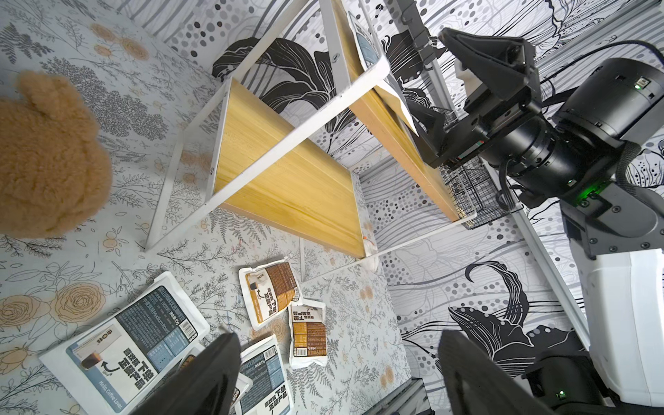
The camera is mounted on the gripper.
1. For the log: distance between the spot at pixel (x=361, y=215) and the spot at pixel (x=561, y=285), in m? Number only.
0.588
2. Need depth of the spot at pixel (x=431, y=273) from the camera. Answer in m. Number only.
0.822
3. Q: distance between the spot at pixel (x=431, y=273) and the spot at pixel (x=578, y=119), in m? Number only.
0.671
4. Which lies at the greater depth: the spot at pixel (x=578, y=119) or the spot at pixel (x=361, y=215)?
spot at pixel (x=361, y=215)
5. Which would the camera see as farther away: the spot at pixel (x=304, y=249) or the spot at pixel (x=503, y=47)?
spot at pixel (x=304, y=249)
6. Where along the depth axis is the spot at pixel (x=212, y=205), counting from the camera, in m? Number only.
0.245
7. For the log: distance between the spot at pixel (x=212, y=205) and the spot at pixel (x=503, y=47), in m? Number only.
0.314
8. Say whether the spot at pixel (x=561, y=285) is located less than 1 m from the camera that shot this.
yes
